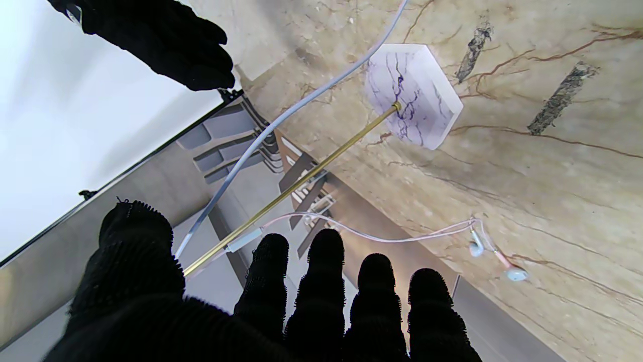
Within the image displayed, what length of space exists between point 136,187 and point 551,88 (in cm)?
104.0

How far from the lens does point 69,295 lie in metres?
0.712

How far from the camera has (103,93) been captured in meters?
1.300

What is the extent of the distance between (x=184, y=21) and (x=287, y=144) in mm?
618

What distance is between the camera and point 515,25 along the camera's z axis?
0.138 metres

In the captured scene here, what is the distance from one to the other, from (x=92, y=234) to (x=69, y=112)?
809 mm

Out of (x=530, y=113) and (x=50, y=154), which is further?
(x=50, y=154)

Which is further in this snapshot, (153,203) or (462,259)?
(153,203)

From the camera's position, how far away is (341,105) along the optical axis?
0.365 m

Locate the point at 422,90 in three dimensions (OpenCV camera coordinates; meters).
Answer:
(0.080, -0.073, 0.200)

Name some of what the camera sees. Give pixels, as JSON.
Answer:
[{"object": "thin brass pole", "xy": [306, 178]}, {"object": "white earphone cable", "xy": [280, 120]}]

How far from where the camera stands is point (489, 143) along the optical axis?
201 millimetres

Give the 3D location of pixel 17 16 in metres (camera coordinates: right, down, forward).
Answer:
(-1.142, -0.672, 1.026)

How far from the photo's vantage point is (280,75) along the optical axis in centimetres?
48.4

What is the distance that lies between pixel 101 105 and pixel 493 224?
166.0cm

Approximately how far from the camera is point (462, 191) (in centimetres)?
26.9

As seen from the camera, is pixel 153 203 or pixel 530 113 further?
pixel 153 203

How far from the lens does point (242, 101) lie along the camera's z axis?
3.103 feet
